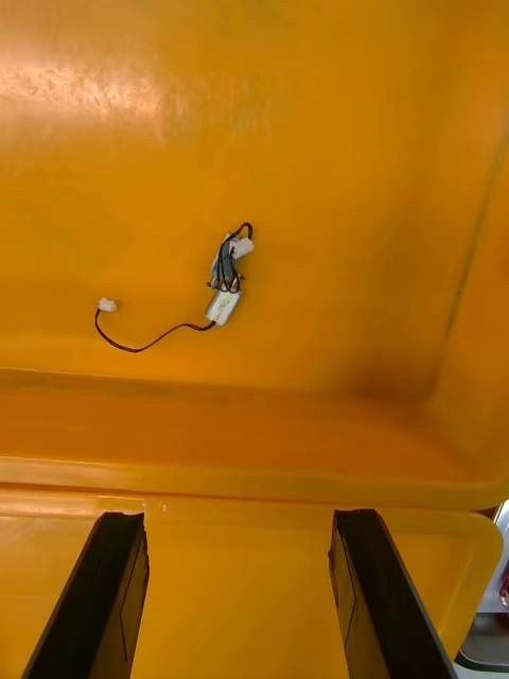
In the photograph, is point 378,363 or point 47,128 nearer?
point 47,128

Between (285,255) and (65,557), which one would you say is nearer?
(285,255)

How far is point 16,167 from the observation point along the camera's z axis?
0.193 m

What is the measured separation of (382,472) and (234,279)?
0.378 feet

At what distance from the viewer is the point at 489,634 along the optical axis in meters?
0.310

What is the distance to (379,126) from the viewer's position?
19.4cm

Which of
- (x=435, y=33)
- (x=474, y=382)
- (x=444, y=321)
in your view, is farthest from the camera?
(x=444, y=321)

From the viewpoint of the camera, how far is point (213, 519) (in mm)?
190

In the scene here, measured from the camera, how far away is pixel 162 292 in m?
0.218

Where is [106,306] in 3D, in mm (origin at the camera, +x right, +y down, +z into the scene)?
(-71, -12, 215)

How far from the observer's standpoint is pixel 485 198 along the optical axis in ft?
0.680

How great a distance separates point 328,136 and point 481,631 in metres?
0.365

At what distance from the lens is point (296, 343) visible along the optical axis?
232mm

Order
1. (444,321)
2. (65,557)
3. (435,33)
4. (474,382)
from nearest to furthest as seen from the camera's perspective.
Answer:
(435,33) < (474,382) < (444,321) < (65,557)

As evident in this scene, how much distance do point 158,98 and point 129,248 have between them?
70 mm

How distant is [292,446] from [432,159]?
0.506 feet

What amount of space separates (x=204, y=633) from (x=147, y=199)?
1.037 ft

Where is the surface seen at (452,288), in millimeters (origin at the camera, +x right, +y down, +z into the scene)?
(112, -22, 224)

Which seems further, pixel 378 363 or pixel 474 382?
pixel 378 363

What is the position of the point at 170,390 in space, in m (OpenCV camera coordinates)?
(-0.042, 0.035, 0.234)

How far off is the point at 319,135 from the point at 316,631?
0.349 metres

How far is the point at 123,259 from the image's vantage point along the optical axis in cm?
21.1

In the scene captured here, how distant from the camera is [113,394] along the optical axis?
226 mm
